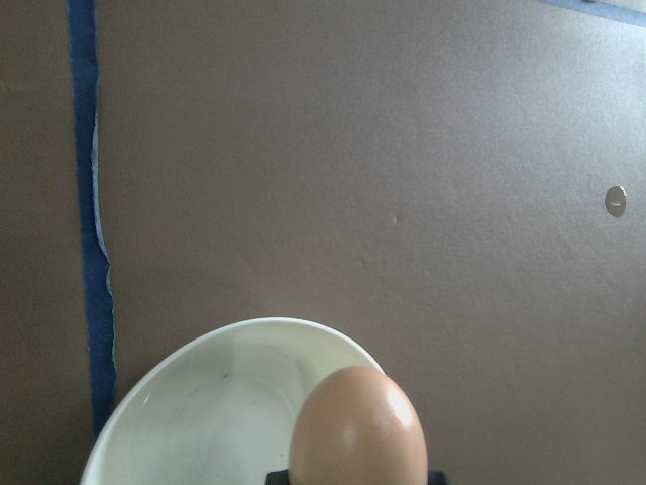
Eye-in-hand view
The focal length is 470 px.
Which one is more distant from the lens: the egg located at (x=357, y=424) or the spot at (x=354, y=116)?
the spot at (x=354, y=116)
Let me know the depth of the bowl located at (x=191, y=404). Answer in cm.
It's about 19.4cm away.
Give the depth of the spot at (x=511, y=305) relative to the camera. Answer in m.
It's roughly 0.278m from the lens.
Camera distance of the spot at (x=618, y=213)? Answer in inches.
The depth is 12.7in.
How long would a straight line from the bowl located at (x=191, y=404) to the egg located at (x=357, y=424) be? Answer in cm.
I'd say 8.4cm.
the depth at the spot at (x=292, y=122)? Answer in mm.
Depth: 218mm.
